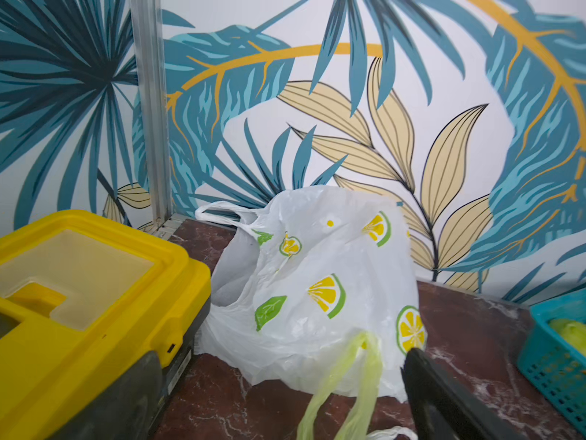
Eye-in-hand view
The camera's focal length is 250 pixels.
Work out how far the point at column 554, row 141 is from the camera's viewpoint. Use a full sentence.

The camera sees the point at column 554, row 141 at a depth of 448 mm.

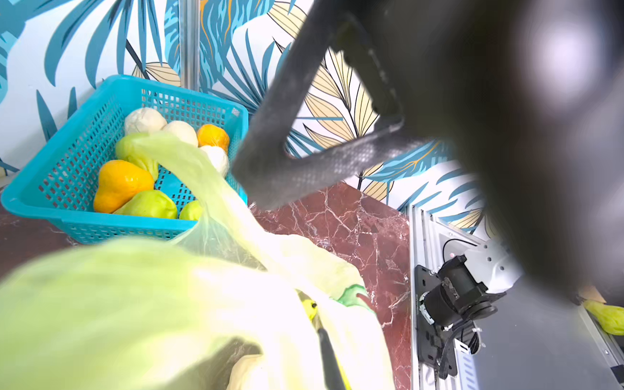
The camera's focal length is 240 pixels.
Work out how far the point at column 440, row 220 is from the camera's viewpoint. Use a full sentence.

The camera sees the point at column 440, row 220 at a depth of 737 mm.

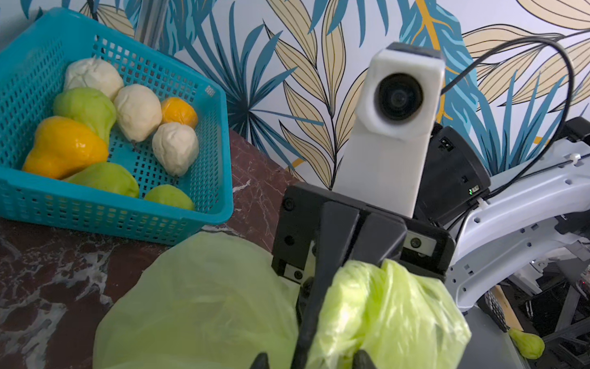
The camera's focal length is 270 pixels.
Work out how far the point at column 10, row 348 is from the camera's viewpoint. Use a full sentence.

The camera sees the point at column 10, row 348 at a depth of 251 mm.

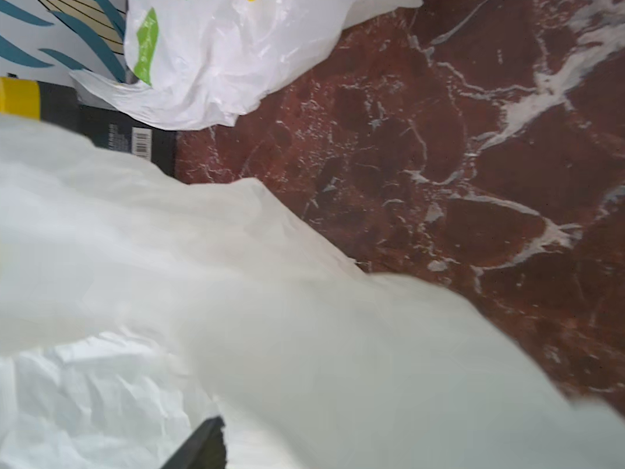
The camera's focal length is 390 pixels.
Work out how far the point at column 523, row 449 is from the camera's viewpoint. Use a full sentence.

The camera sees the point at column 523, row 449 at a depth of 84 mm.

